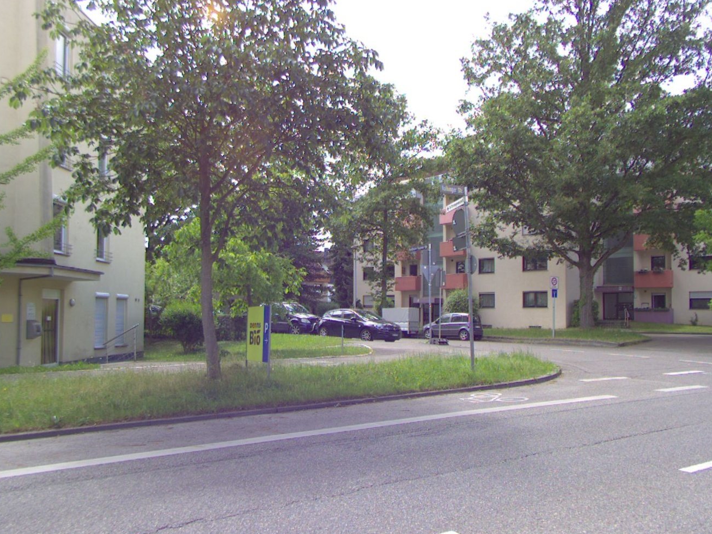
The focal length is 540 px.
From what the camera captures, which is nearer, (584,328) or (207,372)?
(207,372)

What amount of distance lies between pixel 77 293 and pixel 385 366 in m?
13.0

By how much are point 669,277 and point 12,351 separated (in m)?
42.4

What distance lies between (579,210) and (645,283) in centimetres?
1394

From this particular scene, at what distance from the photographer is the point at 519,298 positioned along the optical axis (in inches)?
1687

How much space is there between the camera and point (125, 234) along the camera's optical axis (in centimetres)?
2204

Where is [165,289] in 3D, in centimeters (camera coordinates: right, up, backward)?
(-930, -103, -2536)

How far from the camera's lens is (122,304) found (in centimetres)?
2192

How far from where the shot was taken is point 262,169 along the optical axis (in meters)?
10.6

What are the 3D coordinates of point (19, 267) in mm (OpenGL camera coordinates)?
(-9467, 15, -14231)

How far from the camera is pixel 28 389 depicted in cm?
774

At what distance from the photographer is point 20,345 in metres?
15.4

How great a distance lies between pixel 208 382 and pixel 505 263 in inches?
1491

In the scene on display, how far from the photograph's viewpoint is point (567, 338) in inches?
1039

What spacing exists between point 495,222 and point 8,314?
3674 cm

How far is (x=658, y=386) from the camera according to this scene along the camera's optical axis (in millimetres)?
11230

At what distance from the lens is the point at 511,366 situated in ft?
41.5

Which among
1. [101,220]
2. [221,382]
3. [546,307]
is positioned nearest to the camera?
[101,220]

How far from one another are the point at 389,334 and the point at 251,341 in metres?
13.8

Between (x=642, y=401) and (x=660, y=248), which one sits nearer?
(x=642, y=401)

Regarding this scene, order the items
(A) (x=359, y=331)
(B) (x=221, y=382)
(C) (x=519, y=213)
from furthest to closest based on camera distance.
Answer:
(C) (x=519, y=213) > (A) (x=359, y=331) > (B) (x=221, y=382)

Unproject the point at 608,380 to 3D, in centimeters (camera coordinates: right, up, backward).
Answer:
(541, -237, -1213)

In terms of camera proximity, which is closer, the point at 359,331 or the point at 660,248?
the point at 359,331
